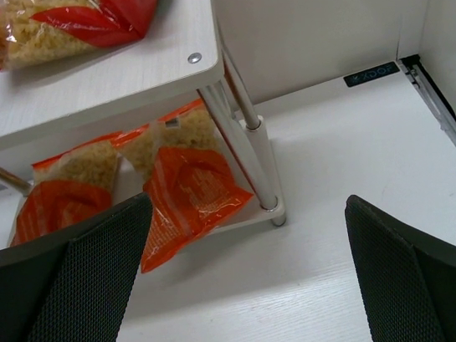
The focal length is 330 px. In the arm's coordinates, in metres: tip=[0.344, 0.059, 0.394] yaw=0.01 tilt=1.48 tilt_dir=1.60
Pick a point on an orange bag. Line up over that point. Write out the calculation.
Orange bag: at (192, 191)
Where the gripper would land: (325, 325)
Gap right in the image ≈ -0.165 m
Gap up in the image ≈ 0.171 m
Image right, in the arm's axes = (cos(yaw), sin(yaw)) = (cos(0.01), sin(0.01)) = (1.000, 0.010)
Image up, in the arm's axes = (-sin(yaw), cos(yaw)) = (-0.010, 1.000)
Move = gap right * image right + gap up * image up = -0.165 * (1.000, 0.010) + 0.171 * (-0.010, 1.000) = (-0.167, 0.169) m
New position = tip + move = (0.344, 0.059) + (-0.167, 0.169) = (0.177, 0.228) m
Distance to move = sqrt((-0.167)^2 + 0.169^2) = 0.238 m
Lined up to begin with (within 0.02 m)? 0.238 >= 0.02, so no
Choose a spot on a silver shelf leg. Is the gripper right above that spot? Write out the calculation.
Silver shelf leg: at (213, 94)
Where the gripper would land: (325, 325)
Gap right in the image ≈ -0.055 m
Gap up in the image ≈ 0.148 m
Image right, in the arm's axes = (cos(yaw), sin(yaw)) = (cos(0.01), sin(0.01)) = (1.000, 0.010)
Image up, in the arm's axes = (-sin(yaw), cos(yaw)) = (-0.010, 1.000)
Move = gap right * image right + gap up * image up = -0.055 * (1.000, 0.010) + 0.148 * (-0.010, 1.000) = (-0.056, 0.147) m
New position = tip + move = (0.344, 0.059) + (-0.056, 0.147) = (0.288, 0.206) m
Distance to move = sqrt((-0.056)^2 + 0.147^2) = 0.157 m
Lined up (within 0.02 m)? 0.157 >= 0.02, so no
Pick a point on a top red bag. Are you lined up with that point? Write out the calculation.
Top red bag: at (75, 7)
Where the gripper would land: (325, 325)
Gap right in the image ≈ -0.153 m
Gap up in the image ≈ 0.198 m
Image right, in the arm's axes = (cos(yaw), sin(yaw)) = (cos(0.01), sin(0.01)) = (1.000, 0.010)
Image up, in the arm's axes = (-sin(yaw), cos(yaw)) = (-0.010, 1.000)
Move = gap right * image right + gap up * image up = -0.153 * (1.000, 0.010) + 0.198 * (-0.010, 1.000) = (-0.155, 0.196) m
New position = tip + move = (0.344, 0.059) + (-0.155, 0.196) = (0.189, 0.255) m
Distance to move = sqrt((-0.155)^2 + 0.196^2) = 0.250 m
Lined up (within 0.02 m)? 0.250 >= 0.02, so no
